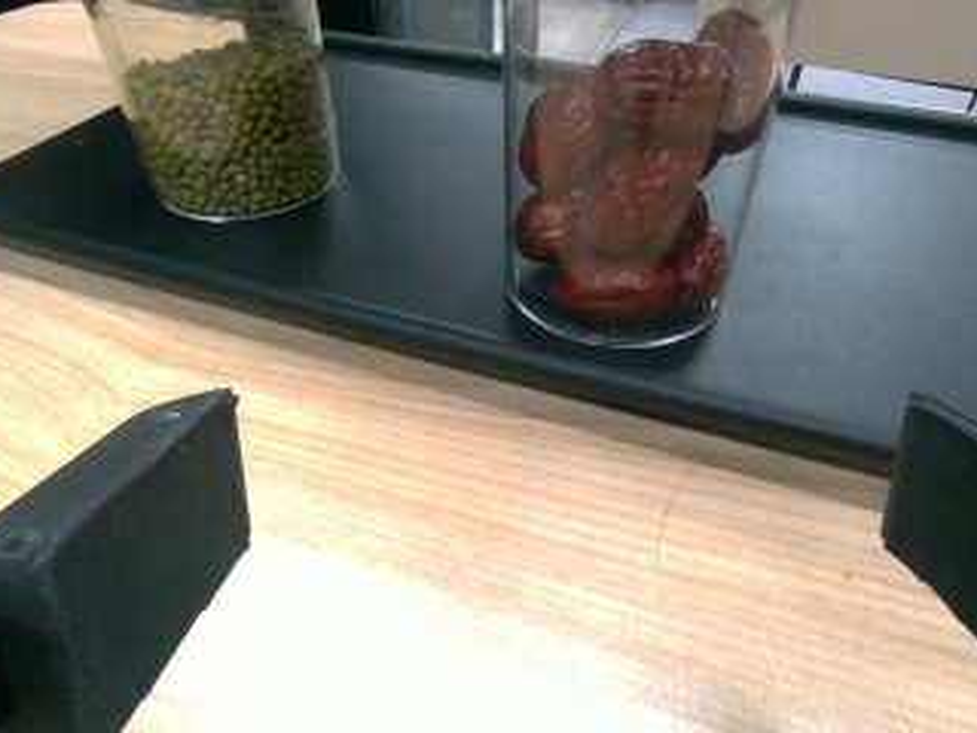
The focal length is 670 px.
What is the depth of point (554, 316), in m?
0.175
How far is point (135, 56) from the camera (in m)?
0.189
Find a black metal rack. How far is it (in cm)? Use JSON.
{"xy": [944, 273], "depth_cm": 20.0}
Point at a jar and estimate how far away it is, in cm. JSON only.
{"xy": [642, 80], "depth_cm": 13.4}
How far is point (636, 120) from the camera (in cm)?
13.9
